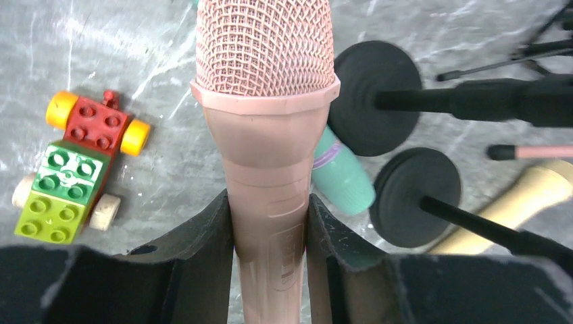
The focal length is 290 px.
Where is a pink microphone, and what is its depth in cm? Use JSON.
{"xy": [265, 86], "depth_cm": 8.2}
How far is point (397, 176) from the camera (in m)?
0.301
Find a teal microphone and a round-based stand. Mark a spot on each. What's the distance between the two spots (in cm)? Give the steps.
Teal microphone: at (340, 179), depth ~ 25.1 cm
Round-based stand: at (375, 67), depth ~ 26.7 cm
Offset across the image ~ 10.8 cm
Depth offset = 26.7 - 25.1 = 1.6 cm
Distance = sqrt(offset across the image**2 + depth offset**2) = sqrt(10.8**2 + 1.6**2) = 10.9 cm
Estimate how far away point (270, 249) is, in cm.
11.9
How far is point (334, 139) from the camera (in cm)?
24.9
